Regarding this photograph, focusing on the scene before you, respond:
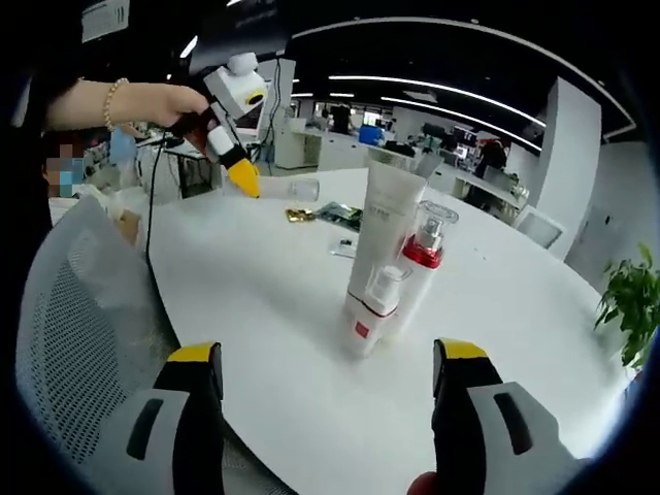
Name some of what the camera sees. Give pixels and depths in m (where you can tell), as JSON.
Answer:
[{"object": "white tube", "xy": [384, 232], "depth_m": 0.208}, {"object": "red band", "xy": [373, 309]}, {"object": "red collar", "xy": [423, 258], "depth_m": 0.179}, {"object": "bottle", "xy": [289, 189], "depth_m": 0.257}]

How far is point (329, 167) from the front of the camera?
3047mm

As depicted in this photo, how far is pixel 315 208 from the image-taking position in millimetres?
554

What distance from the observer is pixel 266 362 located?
0.668 ft

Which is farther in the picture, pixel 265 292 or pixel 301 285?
pixel 301 285

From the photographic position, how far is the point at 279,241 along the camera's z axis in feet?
1.333

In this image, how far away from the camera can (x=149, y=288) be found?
252 mm

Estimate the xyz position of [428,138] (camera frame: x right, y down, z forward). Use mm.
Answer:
(2723, -2928, 4842)

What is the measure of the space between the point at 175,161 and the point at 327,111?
4.484 metres

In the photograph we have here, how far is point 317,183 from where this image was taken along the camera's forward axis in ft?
0.872

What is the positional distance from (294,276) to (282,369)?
15.3 centimetres

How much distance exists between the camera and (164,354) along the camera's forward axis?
7.17 inches

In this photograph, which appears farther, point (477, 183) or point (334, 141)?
point (334, 141)

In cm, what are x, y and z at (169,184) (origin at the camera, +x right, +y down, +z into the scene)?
(-133.4, -54.7, 145.0)

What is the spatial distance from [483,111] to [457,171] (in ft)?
13.039

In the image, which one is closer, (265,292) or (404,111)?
(265,292)

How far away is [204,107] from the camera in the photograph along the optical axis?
7.46 inches

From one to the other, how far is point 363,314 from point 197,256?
0.299m
